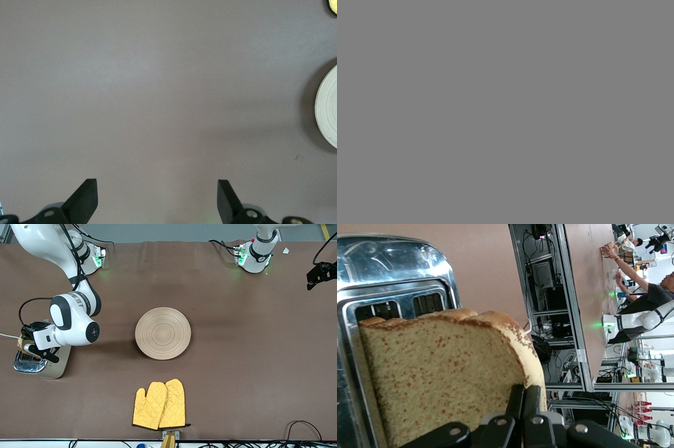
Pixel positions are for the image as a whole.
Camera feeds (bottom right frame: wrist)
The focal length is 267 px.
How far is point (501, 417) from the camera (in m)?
0.12
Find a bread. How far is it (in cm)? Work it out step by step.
Pixel: (438, 366)
Edges: (441, 311), (469, 426)
Size in the image = sqrt((469 - 441)**2 + (426 - 311)**2) = 118 px
Physical size ~ 7.7 cm
Depth = focal length * physical size / size in the image = 267 * 7.7 / 118 = 17.4 cm
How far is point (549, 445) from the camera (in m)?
0.09
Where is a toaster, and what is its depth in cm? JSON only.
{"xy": [383, 267], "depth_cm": 21.4}
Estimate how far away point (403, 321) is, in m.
0.18
